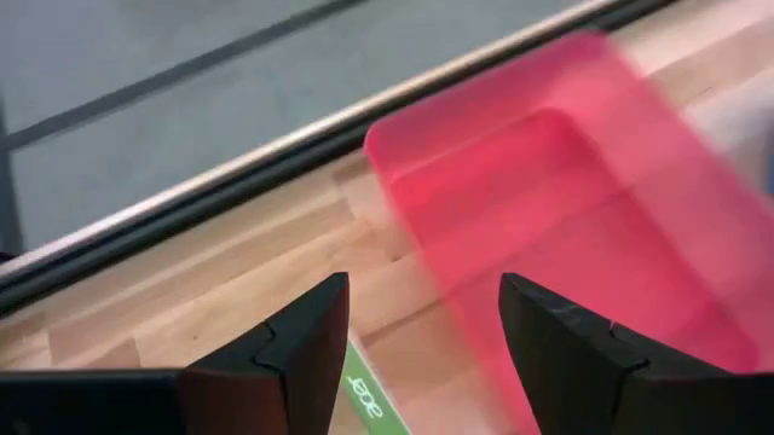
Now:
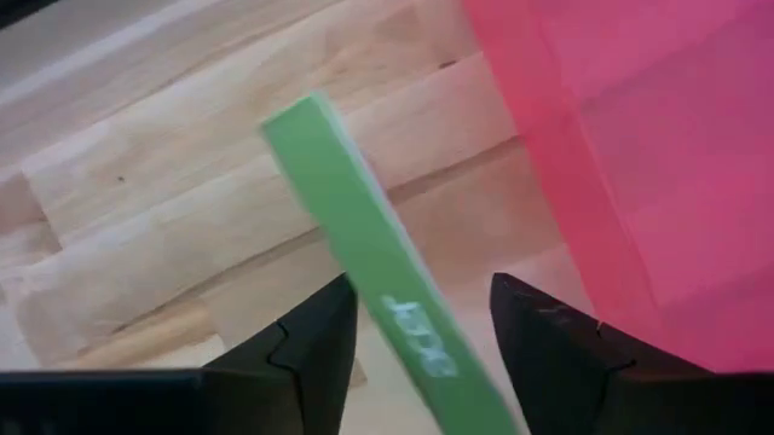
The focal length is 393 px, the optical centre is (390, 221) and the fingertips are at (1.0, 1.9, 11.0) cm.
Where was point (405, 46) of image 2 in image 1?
[371, 251]
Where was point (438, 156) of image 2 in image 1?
[393, 313]
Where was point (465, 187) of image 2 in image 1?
[409, 332]
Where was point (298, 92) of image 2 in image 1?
[311, 278]
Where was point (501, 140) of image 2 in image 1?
[429, 302]
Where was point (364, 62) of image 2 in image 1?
[349, 260]
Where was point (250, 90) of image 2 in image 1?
[284, 277]
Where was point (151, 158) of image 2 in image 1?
[217, 322]
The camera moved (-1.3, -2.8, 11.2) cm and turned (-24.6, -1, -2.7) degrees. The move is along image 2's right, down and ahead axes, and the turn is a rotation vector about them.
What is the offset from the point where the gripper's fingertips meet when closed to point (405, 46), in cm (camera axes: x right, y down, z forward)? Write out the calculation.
In image 1: (371, 251)
Lens distortion: small, but the point shifts too little to triangulate reliably
Estimated depth ≈ 16.6 cm
Right of the camera = (x - centre x) * depth / focal length = (405 - 390) * 16.6 / 393 = 0.6 cm
Down from the camera = (y - centre y) * depth / focal length = (46 - 221) * 16.6 / 393 = -7.4 cm
Offset = (right, down, depth) - fingertips = (0.6, -7.4, 16.6) - (1.0, 1.9, 11.0) = (-0.4, -9.3, 5.6) cm
Is that point where the fingertips would close? no
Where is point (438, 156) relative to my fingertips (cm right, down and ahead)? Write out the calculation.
In image 1: (393, 313)
Lens distortion: small
Without the rotation = (393, 313) rotated by (24.6, 1, 2.7) degrees = (400, 142)
Disparity in x = 400 - 438 = -38 px
Pixels from centre = 400 - 390 = 10 px
Depth = (focal length * move right - pixels from centre * move ahead) / disparity = (393 * (-1.3) - 10 * 11.2) / (-38) = (-510.9 - 112) / (-38) = -622.9 / (-38) = 16.4 cm
Right of the camera = (x - centre x) * depth / focal length = (438 - 390) * 16.4 / 393 = 2.0 cm
Down from the camera = (y - centre y) * depth / focal length = (156 - 221) * 16.4 / 393 = -2.7 cm
Offset = (right, down, depth) - fingertips = (2.0, -2.7, 16.4) - (1.0, 1.9, 11.0) = (1.0, -4.6, 5.4) cm
Is that point where the fingertips would close? no
